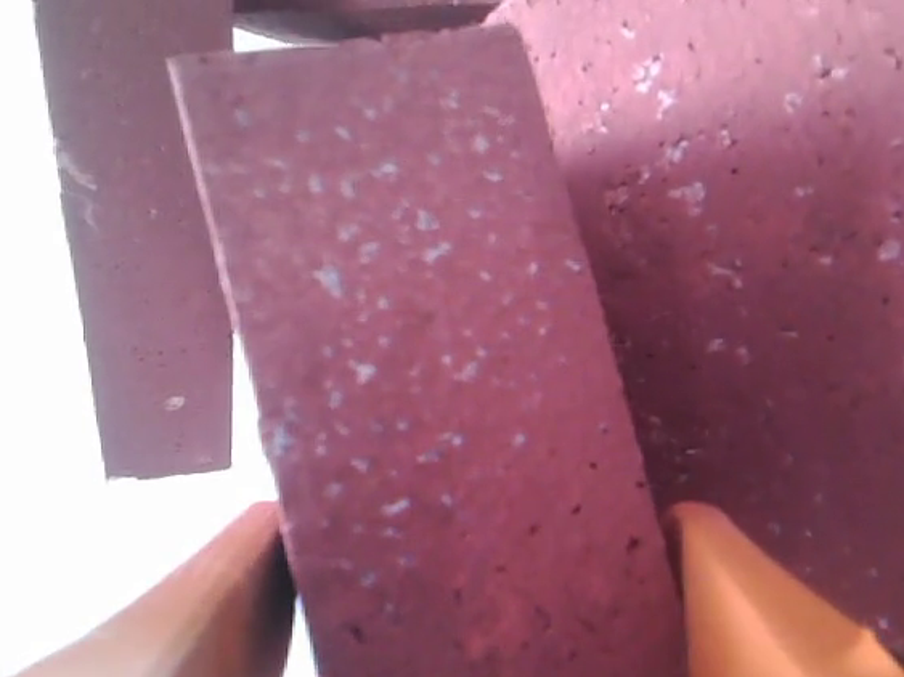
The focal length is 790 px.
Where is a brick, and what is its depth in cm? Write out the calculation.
Position in the image: (477, 549)
Endpoints: (267, 452), (613, 368)
Span in the image = √((613 - 267)² + (452 - 368)²) = 356 px
Physical span ≈ 4.8 cm
Distance from the camera = focal length × physical span / span in the image = 790 × 4.8 / 356 = 10.7 cm
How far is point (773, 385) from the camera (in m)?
0.142
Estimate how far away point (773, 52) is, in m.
0.137
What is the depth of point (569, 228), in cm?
11.1
